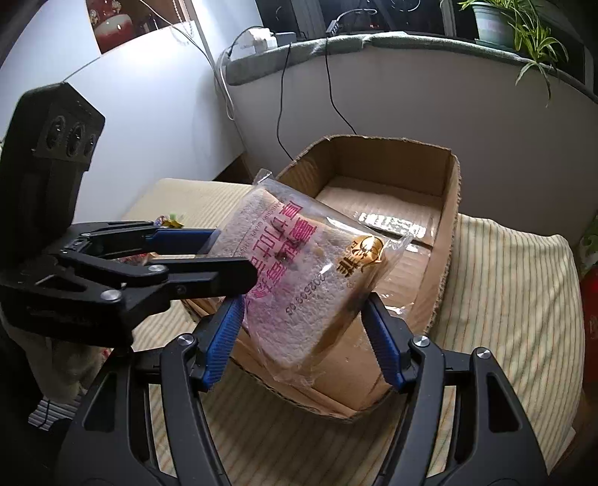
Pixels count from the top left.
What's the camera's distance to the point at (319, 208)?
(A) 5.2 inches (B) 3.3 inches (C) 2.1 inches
(A) 5.2 inches
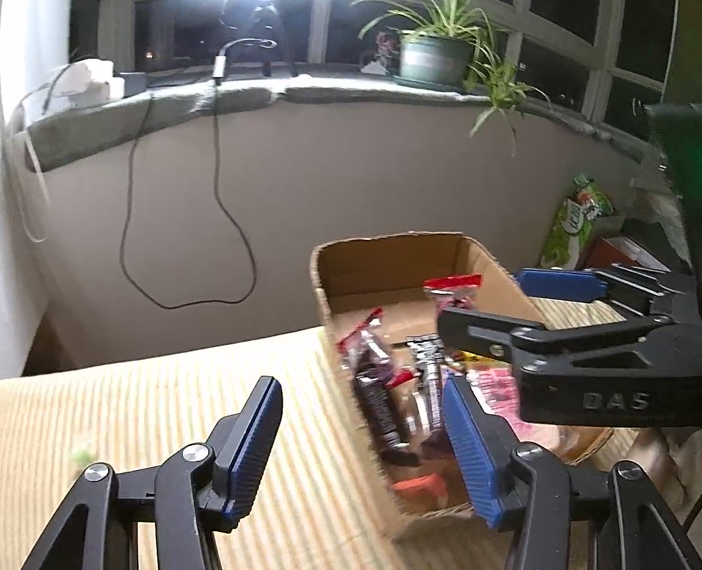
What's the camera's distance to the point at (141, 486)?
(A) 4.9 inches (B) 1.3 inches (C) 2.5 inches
(C) 2.5 inches
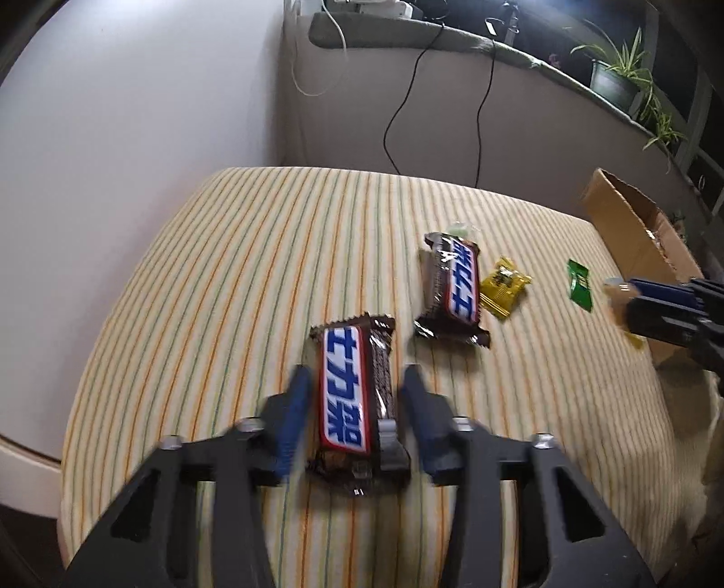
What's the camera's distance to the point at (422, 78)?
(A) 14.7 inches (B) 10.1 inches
(A) 14.7 inches
